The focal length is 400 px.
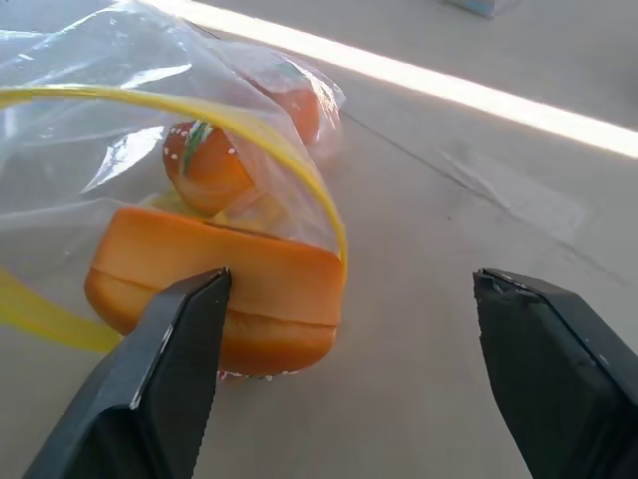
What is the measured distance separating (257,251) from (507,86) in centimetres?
22.6

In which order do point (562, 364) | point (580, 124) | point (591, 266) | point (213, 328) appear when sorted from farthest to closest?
1. point (580, 124)
2. point (591, 266)
3. point (213, 328)
4. point (562, 364)

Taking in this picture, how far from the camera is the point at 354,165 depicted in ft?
0.643

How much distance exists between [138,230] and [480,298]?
0.092 meters

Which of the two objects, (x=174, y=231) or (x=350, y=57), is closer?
(x=174, y=231)

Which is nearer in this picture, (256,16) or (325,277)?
(325,277)

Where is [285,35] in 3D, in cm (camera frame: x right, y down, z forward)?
(-2.0, -14.5, 27.4)

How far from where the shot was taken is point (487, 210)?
18.1cm

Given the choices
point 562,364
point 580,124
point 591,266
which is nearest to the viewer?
point 562,364

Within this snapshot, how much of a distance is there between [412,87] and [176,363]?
8.93 inches

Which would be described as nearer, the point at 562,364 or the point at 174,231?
the point at 562,364

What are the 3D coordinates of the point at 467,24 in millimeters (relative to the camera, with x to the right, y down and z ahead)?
(118, -167, 299)

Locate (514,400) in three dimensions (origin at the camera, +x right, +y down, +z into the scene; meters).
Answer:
(0.040, 0.032, 0.077)

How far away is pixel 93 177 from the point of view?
0.575ft

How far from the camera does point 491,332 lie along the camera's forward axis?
89mm

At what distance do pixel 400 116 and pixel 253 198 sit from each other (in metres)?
0.121

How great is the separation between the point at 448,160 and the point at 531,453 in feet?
0.514

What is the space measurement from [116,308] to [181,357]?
1.77 inches

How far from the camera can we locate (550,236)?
17.3 cm

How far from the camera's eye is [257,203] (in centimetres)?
14.2

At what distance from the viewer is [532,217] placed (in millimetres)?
180

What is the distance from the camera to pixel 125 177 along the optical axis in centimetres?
17.4

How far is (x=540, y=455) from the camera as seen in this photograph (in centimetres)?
6.9
